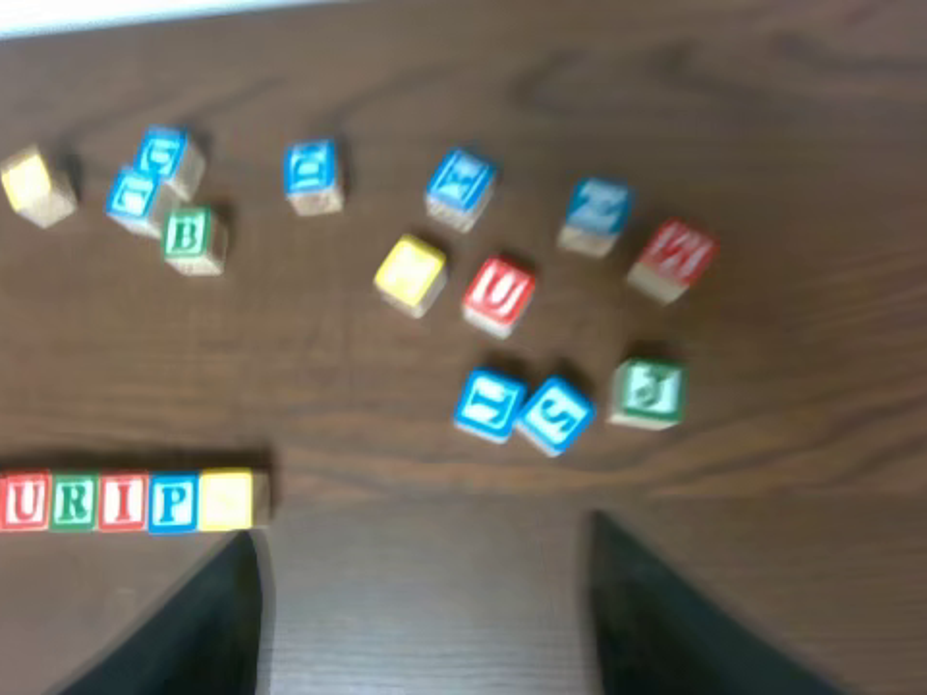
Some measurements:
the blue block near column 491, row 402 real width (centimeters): 3.1
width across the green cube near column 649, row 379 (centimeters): 3.4
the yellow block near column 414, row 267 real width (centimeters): 3.1
